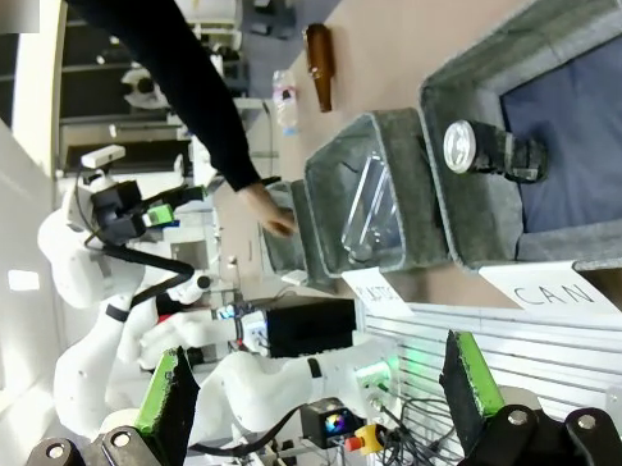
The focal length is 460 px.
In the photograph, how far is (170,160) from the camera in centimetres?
593.5

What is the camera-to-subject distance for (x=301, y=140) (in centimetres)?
115.7

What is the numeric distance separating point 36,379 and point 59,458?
4.660m

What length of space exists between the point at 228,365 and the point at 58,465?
3.266 ft

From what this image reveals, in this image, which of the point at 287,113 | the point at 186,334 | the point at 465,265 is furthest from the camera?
the point at 186,334

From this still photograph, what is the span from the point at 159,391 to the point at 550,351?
0.596 m

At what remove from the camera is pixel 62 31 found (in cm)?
460.2

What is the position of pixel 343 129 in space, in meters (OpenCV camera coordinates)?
(0.050, -0.156, 0.695)

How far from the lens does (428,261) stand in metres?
0.612

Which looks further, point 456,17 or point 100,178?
point 100,178

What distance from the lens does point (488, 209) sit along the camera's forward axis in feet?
1.711

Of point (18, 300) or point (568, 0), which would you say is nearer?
point (568, 0)

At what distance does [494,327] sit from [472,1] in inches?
18.75

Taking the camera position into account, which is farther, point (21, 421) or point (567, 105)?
point (21, 421)

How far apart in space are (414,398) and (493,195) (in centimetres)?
61.0

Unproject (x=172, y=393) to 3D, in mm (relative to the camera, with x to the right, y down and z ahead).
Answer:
(-38, 44, 121)

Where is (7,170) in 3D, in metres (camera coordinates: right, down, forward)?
(-2.937, -0.616, 3.837)

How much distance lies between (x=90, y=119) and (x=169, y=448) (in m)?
5.926

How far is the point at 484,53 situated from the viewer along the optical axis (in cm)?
42.1

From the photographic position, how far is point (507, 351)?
666mm

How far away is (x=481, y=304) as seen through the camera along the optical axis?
583 millimetres

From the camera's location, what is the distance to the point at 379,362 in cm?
108.4

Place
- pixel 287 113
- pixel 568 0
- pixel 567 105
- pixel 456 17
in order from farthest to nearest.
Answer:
pixel 287 113 > pixel 456 17 > pixel 567 105 > pixel 568 0
